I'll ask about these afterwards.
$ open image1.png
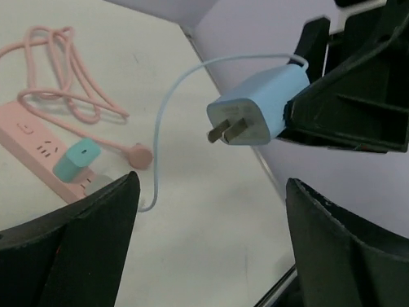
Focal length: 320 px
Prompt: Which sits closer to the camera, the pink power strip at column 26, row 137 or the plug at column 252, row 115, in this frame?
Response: The plug.

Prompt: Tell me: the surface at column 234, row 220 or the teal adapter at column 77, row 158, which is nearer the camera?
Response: The teal adapter at column 77, row 158.

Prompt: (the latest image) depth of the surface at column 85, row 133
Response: 48.1 centimeters.

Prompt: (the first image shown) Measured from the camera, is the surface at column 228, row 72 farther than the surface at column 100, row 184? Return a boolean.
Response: True

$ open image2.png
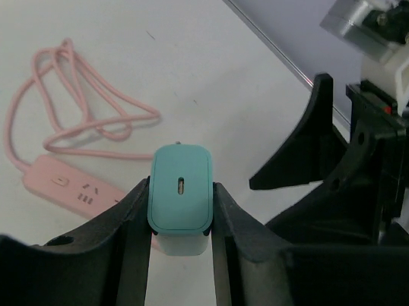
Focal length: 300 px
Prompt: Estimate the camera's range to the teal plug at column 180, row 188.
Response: 12.6 centimeters.

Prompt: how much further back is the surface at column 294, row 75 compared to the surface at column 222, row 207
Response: 55.4 centimeters.

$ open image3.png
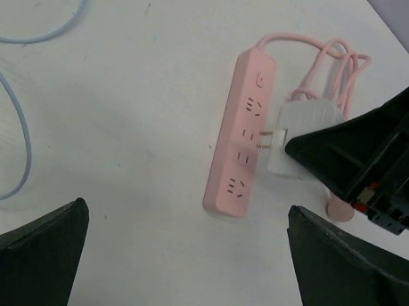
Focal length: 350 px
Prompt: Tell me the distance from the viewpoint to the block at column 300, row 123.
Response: 28.5 centimeters.

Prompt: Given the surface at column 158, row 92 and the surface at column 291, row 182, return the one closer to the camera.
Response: The surface at column 158, row 92.

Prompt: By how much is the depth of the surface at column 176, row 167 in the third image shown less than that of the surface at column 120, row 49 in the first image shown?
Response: 29.2 centimeters.

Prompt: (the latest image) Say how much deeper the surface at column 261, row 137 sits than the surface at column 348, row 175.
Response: 18.3 centimeters.

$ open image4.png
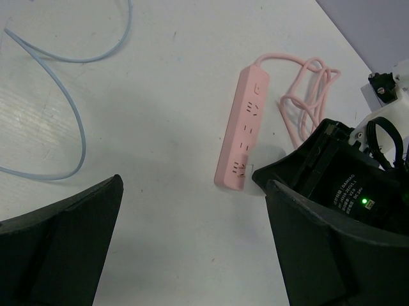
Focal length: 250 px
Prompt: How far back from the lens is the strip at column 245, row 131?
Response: 37.7 centimeters.

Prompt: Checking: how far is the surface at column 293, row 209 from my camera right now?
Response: 10.5 centimeters.

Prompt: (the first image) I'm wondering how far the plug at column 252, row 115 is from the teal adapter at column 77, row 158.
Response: 28.2 centimeters.

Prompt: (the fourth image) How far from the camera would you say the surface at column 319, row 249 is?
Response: 8.0 centimeters.

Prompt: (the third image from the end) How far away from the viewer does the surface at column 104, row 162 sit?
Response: 40.6 centimeters.

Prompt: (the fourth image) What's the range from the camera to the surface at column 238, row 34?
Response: 42.1 centimeters.

